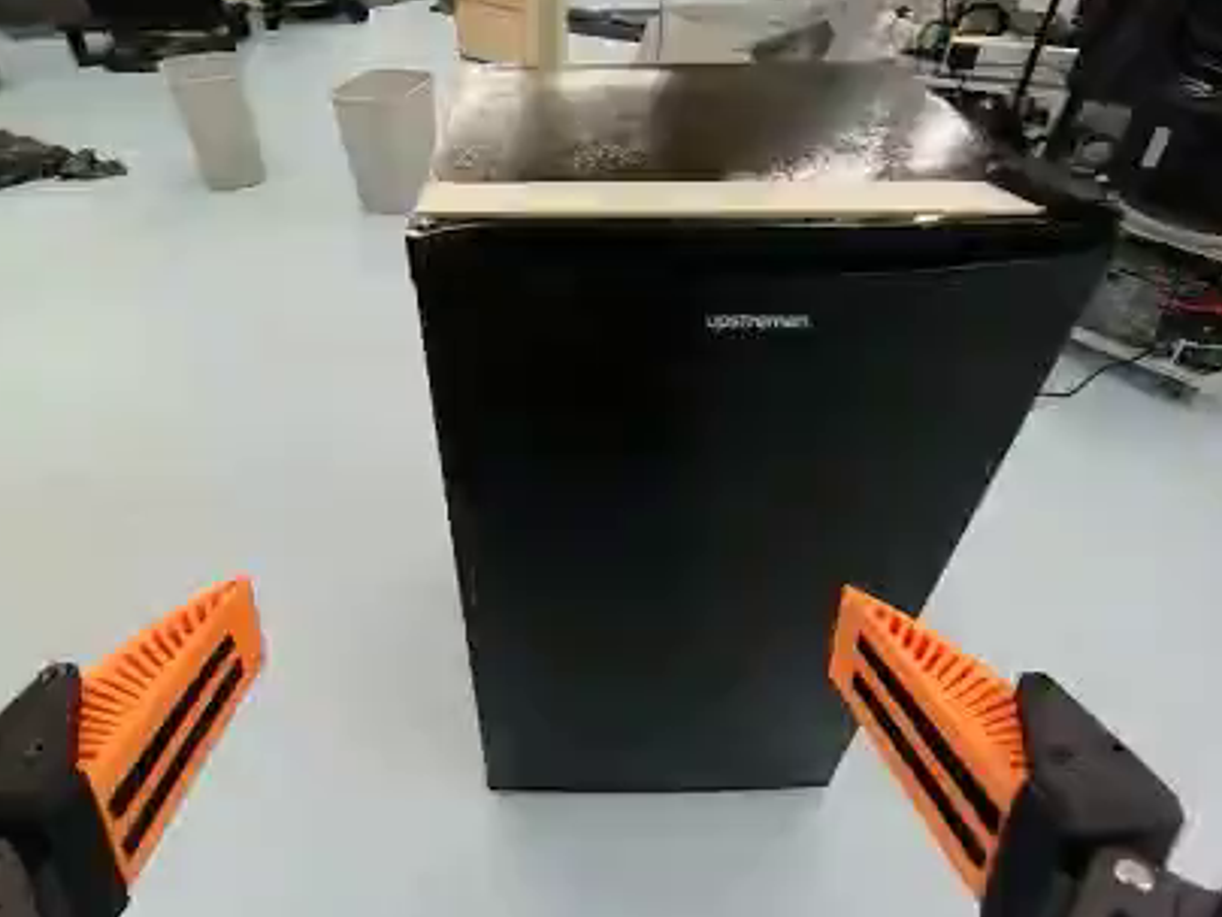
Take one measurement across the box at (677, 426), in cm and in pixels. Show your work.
Real size ~ 45.0 cm
Edges: (437, 426), (1020, 426)
Size in the image = 1020 - 437 = 583 px
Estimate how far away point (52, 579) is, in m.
1.220
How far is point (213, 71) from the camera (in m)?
2.433
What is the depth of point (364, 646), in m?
1.123
